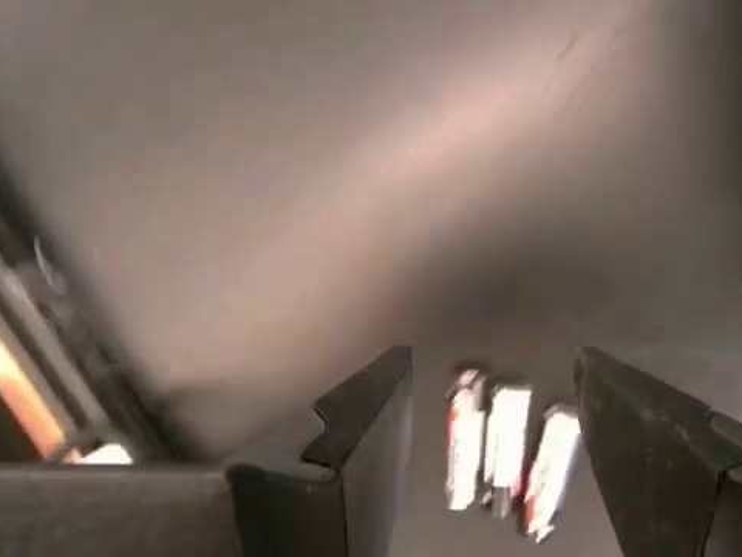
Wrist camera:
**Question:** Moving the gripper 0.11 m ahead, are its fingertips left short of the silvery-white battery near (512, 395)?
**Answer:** No.

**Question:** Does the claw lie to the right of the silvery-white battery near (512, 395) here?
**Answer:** No.

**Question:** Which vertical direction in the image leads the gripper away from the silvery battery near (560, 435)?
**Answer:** Up.

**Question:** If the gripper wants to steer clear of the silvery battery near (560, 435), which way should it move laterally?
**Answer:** Left.

